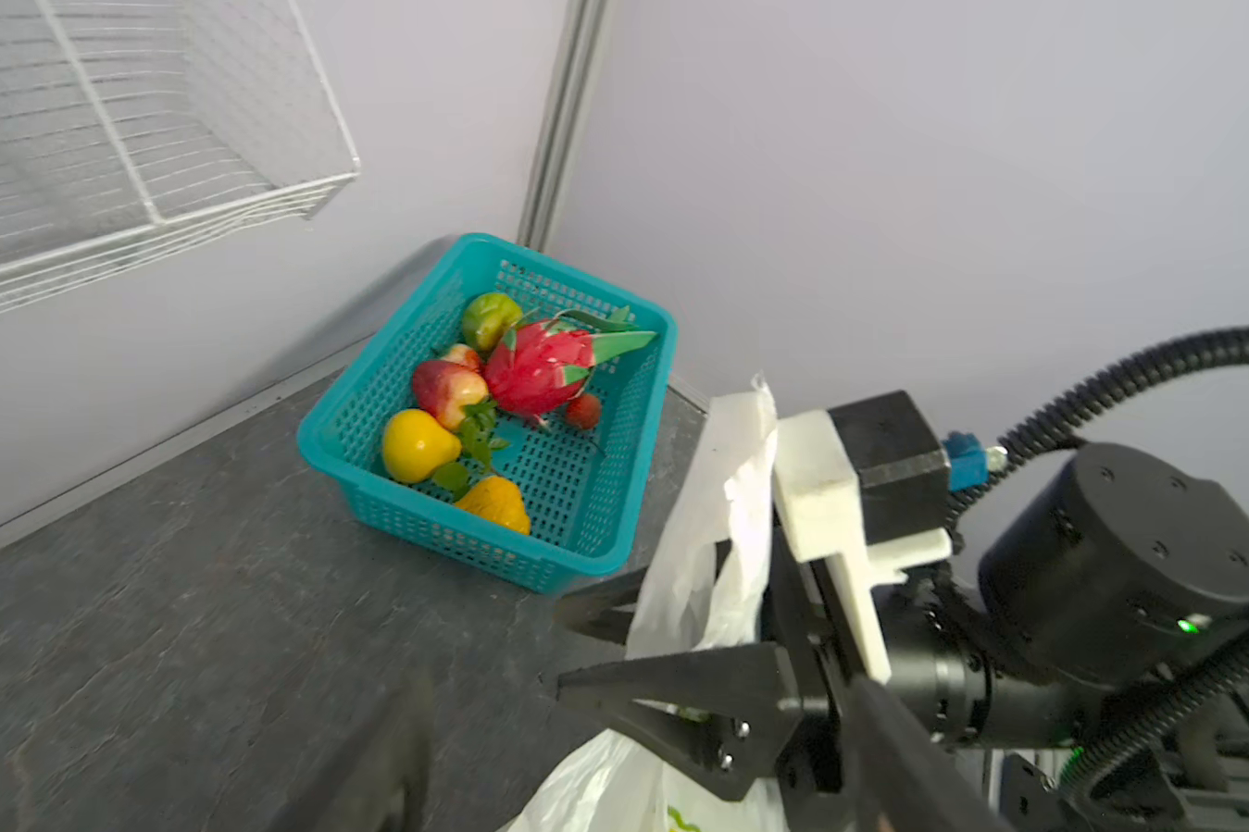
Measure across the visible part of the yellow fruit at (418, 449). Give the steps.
Actual span ~ 5.7 cm
Edges: (395, 415), (433, 471)
Span in pixels = sqrt((433 - 395)**2 + (471 - 415)**2) = 68 px
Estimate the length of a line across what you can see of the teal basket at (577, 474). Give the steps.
Actual span ~ 26.0 cm
Edges: (362, 354), (648, 465)
Span in pixels = sqrt((648 - 362)**2 + (465 - 354)**2) = 307 px
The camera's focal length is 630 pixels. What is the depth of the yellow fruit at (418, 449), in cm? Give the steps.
Depth = focal length * actual span / span in pixels = 630 * 5.7 / 68 = 52.8 cm
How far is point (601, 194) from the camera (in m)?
0.830
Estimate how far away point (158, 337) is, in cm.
50.2
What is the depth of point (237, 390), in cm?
59.8
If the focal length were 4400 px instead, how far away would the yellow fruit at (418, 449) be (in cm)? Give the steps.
Depth = focal length * actual span / span in pixels = 4400 * 5.7 / 68 = 368.8 cm
